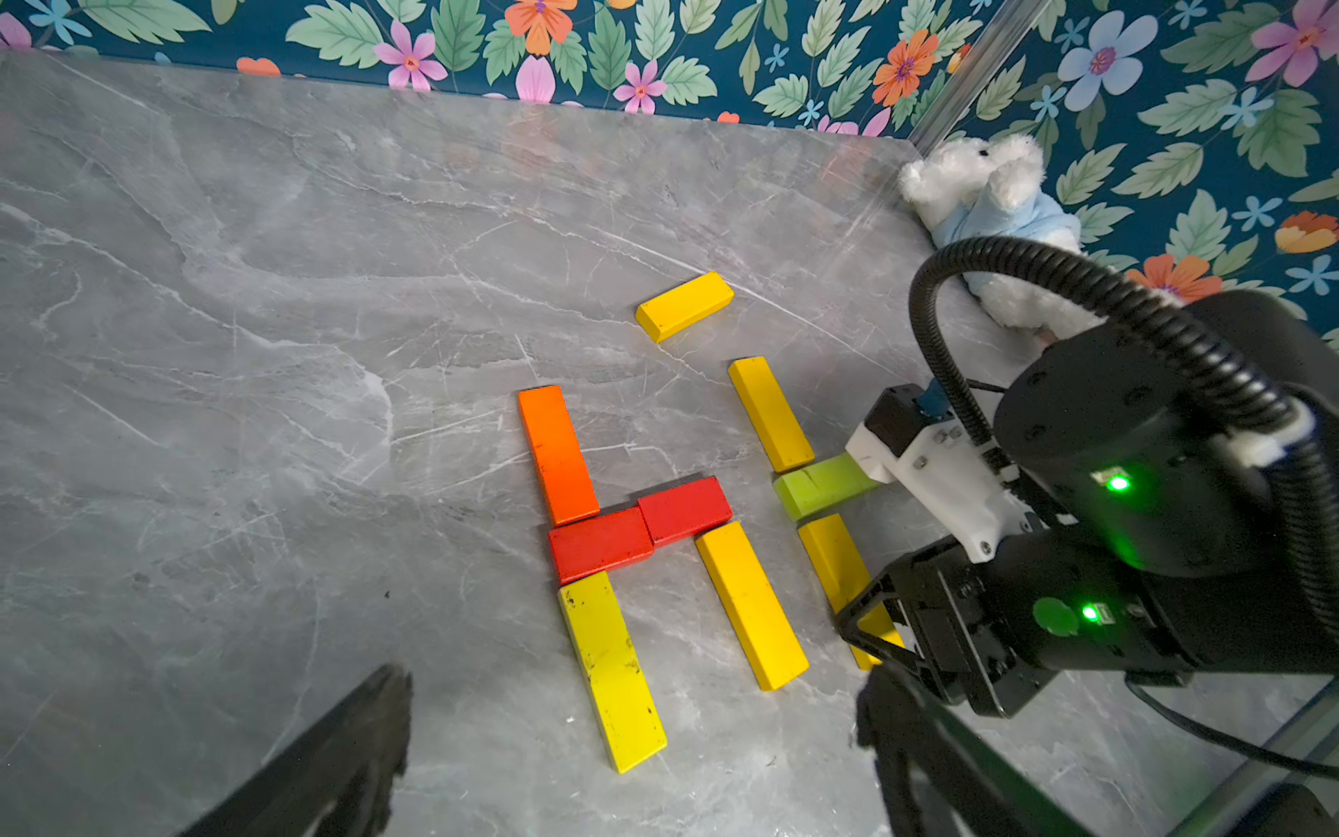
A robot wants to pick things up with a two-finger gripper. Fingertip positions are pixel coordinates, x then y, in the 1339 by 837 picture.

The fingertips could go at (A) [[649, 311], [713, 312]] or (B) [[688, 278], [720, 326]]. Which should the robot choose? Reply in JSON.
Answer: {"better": "B", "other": "too_narrow"}

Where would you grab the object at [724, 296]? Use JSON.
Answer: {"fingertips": [[667, 282], [706, 340]]}

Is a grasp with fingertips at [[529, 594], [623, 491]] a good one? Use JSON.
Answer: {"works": true}

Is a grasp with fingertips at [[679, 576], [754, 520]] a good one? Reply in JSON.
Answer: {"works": true}

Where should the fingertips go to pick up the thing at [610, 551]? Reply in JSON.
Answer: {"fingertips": [[626, 488], [659, 578]]}

